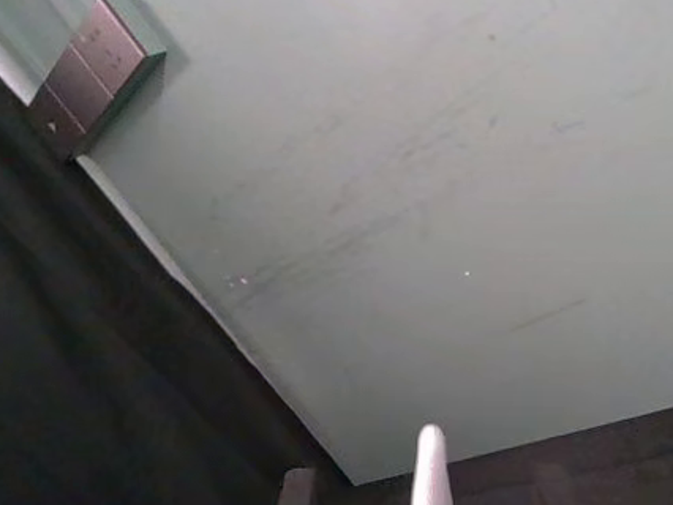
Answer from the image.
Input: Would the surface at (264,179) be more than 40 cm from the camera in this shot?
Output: yep
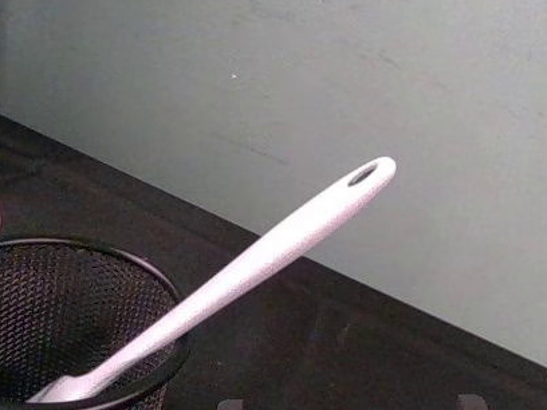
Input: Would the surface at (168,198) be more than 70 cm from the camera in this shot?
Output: nope
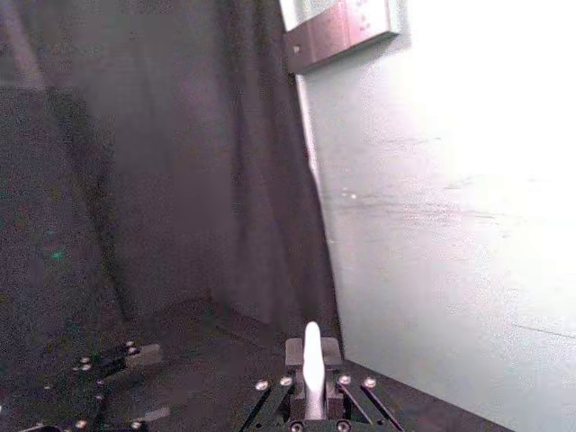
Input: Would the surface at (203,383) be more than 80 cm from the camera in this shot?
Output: nope
